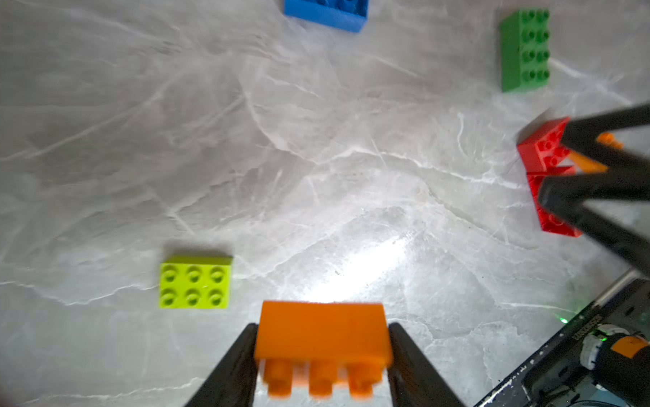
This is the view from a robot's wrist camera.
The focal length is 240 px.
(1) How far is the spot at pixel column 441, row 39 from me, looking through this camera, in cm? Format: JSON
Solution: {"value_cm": 22.7}
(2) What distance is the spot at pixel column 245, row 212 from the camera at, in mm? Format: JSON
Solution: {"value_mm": 202}
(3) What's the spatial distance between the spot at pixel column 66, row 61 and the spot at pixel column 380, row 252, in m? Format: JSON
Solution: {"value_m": 0.279}
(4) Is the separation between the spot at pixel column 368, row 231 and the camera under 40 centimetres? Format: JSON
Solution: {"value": true}
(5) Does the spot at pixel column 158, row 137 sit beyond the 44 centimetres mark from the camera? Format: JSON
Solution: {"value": false}
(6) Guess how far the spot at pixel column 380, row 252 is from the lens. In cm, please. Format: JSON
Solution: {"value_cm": 23.2}
